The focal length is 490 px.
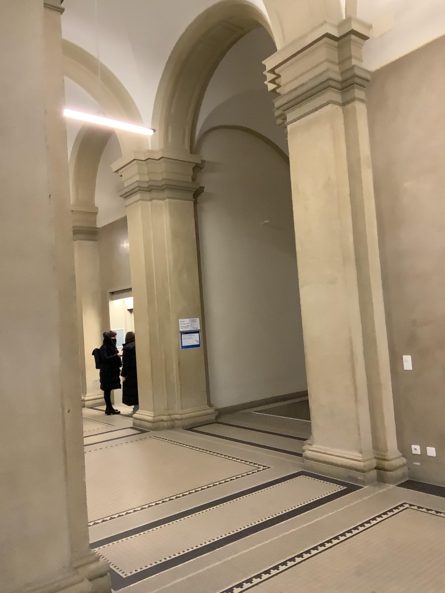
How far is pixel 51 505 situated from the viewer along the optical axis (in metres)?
2.92

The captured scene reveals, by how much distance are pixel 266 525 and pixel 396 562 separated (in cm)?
105

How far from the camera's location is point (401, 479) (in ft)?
15.4

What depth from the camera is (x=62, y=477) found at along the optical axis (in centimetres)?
300

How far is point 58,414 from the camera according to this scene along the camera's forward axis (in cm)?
298

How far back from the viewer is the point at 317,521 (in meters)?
3.96

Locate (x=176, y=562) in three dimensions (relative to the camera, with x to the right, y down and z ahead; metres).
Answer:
(-0.31, 1.90, 3.42)

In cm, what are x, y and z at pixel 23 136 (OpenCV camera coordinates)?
(-122, -94, 302)

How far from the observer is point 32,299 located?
2947 mm

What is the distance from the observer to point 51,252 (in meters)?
3.05

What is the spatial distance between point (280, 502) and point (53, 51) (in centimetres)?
399

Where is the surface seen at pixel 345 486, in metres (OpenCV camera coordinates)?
(1.17, 1.86, 4.66)

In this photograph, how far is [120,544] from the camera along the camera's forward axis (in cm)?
376

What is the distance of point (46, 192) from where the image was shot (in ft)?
10.3
